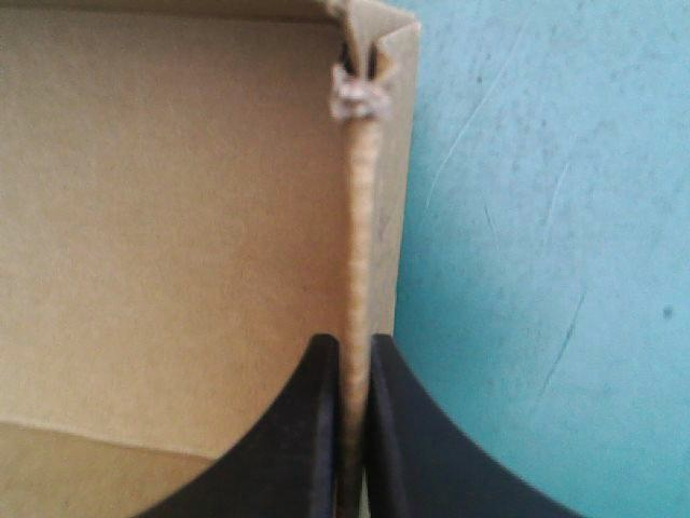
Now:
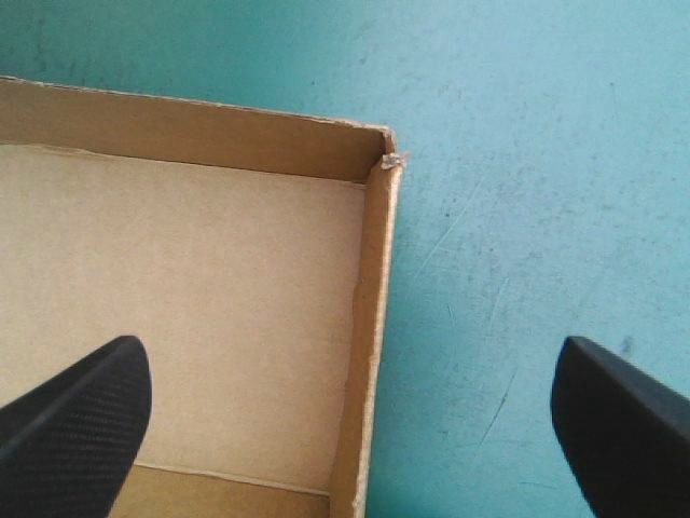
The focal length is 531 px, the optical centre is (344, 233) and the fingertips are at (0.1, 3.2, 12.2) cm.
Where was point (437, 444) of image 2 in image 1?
[480, 399]
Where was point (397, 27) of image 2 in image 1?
out of view
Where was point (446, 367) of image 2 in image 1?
[488, 294]
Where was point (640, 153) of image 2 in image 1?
out of view
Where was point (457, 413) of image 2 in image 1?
[506, 356]
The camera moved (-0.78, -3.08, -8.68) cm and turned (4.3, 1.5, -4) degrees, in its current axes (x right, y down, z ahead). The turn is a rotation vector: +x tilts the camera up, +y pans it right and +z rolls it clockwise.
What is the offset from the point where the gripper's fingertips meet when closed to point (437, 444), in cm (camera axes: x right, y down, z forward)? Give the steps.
In image 1: (480, 399)
Lens distortion: small
Corrected for the turn = (480, 399) rotated by (-4.3, -1.5, 4) degrees = (455, 452)
Parallax in x = 455 − 437 = 18 px
Pixels from centre = 455 − 344 = 111 px
Depth = (focal length × move right − pixels from centre × move ahead) ÷ parallax = (531 × (-0.78) − 111 × (-8.68)) ÷ 18 = (-414.18 − (-963.48)) ÷ 18 = 549.3 ÷ 18 = 30.5 cm
Right of the camera = (x − centre x) × depth ÷ focal length = (437 − 344) × 30.5 ÷ 531 = 5.3 cm
Down from the camera = (y − centre y) × depth ÷ focal length = (444 − 233) × 30.5 ÷ 531 = 12.1 cm
Offset = (right, down, depth) − fingertips = (5.3, 12.1, 30.5) − (0.1, 3.2, 12.2) = (5.2, 8.9, 18.3) cm
Between the fingers? no
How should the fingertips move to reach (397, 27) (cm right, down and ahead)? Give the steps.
In image 1: out of view, so can't triangulate
Depth ≈ 31.6 cm
Right of the camera = (x − centre x) × depth ÷ focal length = (397 − 344) × 31.6 ÷ 531 = 3.2 cm
Down from the camera = (y − centre y) × depth ÷ focal length = (27 − 233) × 31.6 ÷ 531 = -12.3 cm
Offset = (right, down, depth) − fingertips = (3.2, -12.3, 31.6) − (0.1, 3.2, 12.2) = (3.1, -15.5, 19.4) cm
Between the fingers? no
